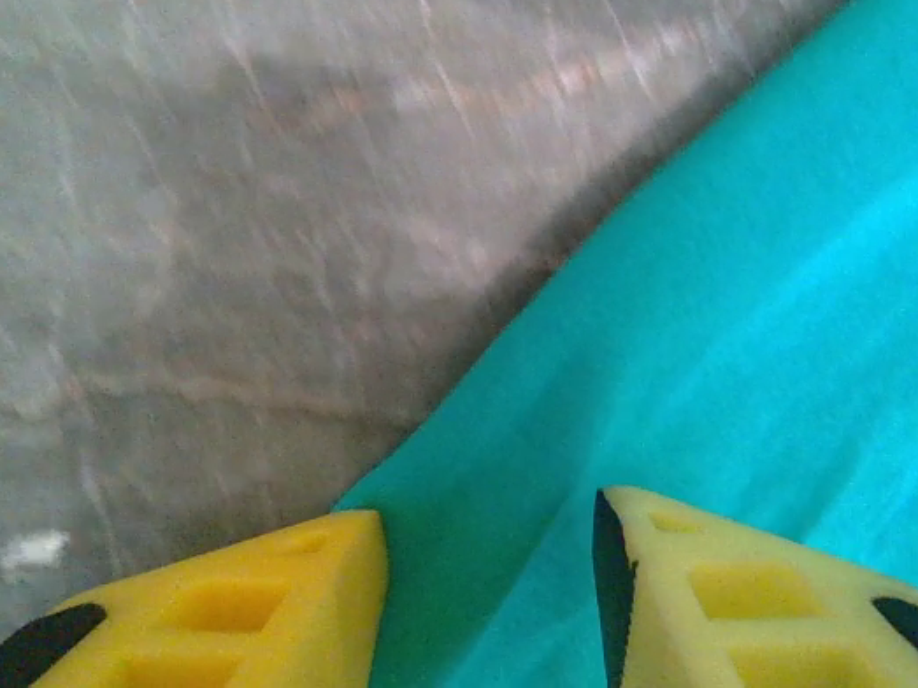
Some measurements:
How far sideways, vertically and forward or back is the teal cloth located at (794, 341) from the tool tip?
4.4 cm to the right; 1.9 cm up; 1.6 cm forward
